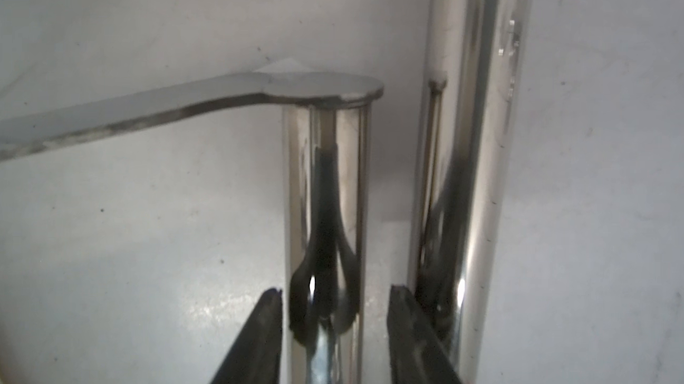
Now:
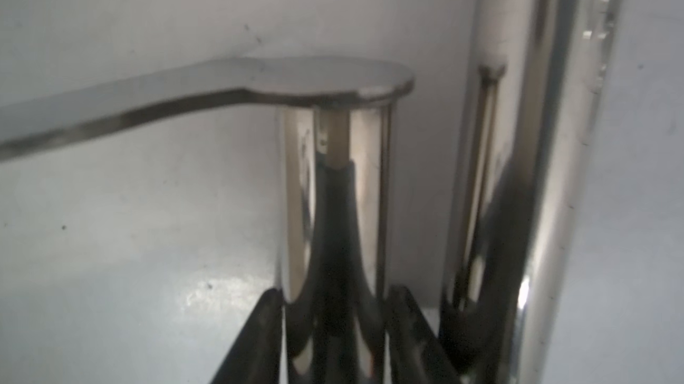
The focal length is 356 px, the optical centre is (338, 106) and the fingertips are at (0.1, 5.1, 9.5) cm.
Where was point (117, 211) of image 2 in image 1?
[147, 197]
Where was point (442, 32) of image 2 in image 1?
[405, 55]
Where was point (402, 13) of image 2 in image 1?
[376, 40]
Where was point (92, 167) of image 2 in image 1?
[128, 159]
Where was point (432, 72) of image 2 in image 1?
[400, 87]
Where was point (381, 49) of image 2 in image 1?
[361, 67]
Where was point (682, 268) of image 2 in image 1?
[605, 247]
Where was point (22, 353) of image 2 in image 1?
[58, 321]
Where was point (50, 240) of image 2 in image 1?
[90, 221]
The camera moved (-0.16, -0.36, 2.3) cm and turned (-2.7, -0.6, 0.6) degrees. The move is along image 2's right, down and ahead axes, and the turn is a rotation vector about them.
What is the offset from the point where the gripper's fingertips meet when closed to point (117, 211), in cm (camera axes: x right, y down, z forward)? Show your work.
In image 1: (147, 197)
Lens distortion: small
Without the rotation = (147, 197) rotated by (2.7, 0.6, -0.6) degrees = (155, 181)
Disparity in x = 155 − 117 = 38 px
Pixels from centre = 155 − 338 = -183 px
Depth = (focal length × move right − pixels from centre × move ahead) / disparity = (356 × (-0.16) − (-183) × 2.3) / 38 = (-56.96 − (-420.9)) / 38 = 363.94 / 38 = 9.6 cm
Right of the camera ≈ -5.9 cm
Down from the camera ≈ 2.6 cm
From the fingertips = (right, down, depth) − fingertips = (-5.9, 2.6, 9.6) − (0.1, 5.1, 9.5) = (-6.0, -2.5, 0.1) cm
If I closed now, would that point be between the fingertips? no
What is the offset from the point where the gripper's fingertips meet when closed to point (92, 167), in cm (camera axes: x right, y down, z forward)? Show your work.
In image 1: (128, 159)
Lens distortion: small
Without the rotation = (128, 159) rotated by (2.7, 0.6, -0.6) degrees = (135, 144)
Disparity in x = 135 − 92 = 43 px
Pixels from centre = 135 − 338 = -203 px
Depth = (focal length × move right − pixels from centre × move ahead) / disparity = (356 × (-0.16) − (-203) × 2.3) / 43 = (-56.96 − (-466.9)) / 43 = 409.94 / 43 = 9.5 cm
Right of the camera = (x − centre x) × depth / focal length = (92 − 338) × 9.5 / 356 = -6.6 cm
Down from the camera = (y − centre y) × depth / focal length = (167 − 106) × 9.5 / 356 = 1.6 cm
From the fingertips = (right, down, depth) − fingertips = (-6.6, 1.6, 9.5) − (0.1, 5.1, 9.5) = (-6.7, -3.5, 0.0) cm
If I closed now, would that point be between the fingertips? no
